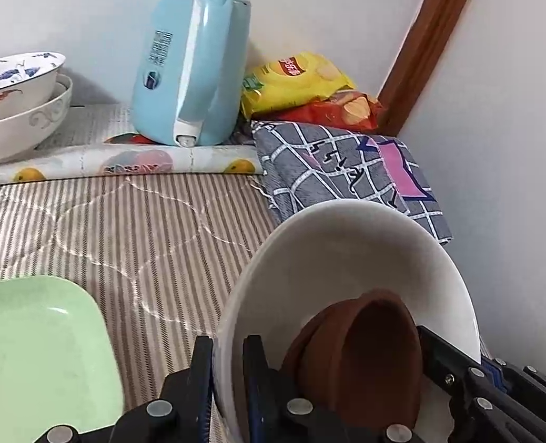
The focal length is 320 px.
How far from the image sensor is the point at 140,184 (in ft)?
1.103

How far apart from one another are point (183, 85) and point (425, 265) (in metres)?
0.294

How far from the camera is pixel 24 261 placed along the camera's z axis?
22.4 cm

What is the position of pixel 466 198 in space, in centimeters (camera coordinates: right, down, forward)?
(35.9, -5.3, 52.1)

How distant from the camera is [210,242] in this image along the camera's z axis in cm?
31.4

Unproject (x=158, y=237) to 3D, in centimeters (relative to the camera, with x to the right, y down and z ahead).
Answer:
(-10.9, 1.4, 29.5)

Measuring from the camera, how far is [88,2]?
319 mm

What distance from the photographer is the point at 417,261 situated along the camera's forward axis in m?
0.141

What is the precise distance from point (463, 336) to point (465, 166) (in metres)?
0.501

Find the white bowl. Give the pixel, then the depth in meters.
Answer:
[343, 266], 0.143 meters

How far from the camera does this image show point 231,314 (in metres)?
0.091

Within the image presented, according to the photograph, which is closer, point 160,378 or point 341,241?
point 341,241

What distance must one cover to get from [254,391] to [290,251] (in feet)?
0.182

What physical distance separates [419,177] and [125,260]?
422mm

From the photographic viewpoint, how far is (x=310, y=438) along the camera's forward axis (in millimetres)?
62

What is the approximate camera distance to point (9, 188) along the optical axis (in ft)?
0.881

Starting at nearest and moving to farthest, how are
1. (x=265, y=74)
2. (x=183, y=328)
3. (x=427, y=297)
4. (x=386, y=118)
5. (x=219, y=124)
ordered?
(x=427, y=297)
(x=183, y=328)
(x=219, y=124)
(x=265, y=74)
(x=386, y=118)

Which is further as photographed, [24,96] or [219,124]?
[219,124]
